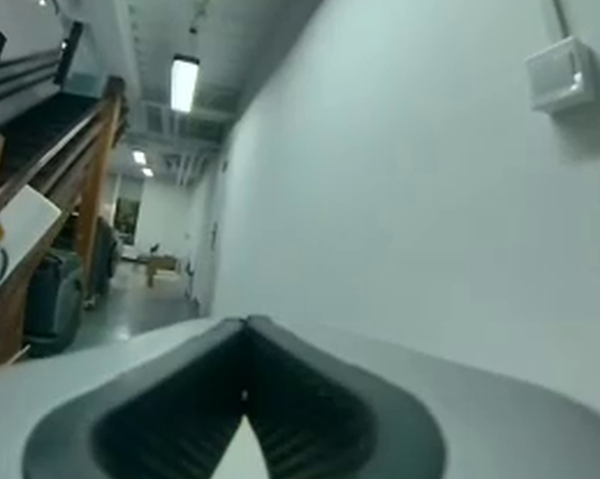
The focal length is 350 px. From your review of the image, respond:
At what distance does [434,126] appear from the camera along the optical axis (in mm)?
722

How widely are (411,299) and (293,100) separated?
50.58 inches

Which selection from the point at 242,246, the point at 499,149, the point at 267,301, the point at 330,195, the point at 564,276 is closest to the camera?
the point at 564,276

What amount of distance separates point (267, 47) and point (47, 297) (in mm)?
2514

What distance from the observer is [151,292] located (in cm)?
426.1

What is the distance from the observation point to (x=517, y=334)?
0.52 m

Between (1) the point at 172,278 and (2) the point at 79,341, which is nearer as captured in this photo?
(2) the point at 79,341

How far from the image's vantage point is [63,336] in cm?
230.5

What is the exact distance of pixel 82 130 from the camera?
84.18 inches

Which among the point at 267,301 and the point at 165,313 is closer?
the point at 267,301

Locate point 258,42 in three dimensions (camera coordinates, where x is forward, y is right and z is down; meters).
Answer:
(2.481, -0.314, -1.575)

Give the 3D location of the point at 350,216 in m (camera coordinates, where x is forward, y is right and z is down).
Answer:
(1.068, 0.155, -0.067)

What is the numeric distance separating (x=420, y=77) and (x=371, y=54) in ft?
0.96

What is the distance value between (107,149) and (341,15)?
8.166 feet

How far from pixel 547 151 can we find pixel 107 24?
259.4 centimetres

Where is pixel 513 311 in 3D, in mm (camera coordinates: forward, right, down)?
(535, 335, 125)

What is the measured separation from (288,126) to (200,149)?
264.1 centimetres

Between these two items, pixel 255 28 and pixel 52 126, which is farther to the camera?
pixel 52 126

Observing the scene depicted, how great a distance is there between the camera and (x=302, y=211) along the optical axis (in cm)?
146.9

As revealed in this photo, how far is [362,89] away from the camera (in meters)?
1.03

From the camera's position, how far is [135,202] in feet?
14.18

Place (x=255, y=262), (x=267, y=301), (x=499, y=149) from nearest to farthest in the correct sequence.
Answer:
1. (x=499, y=149)
2. (x=267, y=301)
3. (x=255, y=262)

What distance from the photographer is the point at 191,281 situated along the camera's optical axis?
14.821 ft
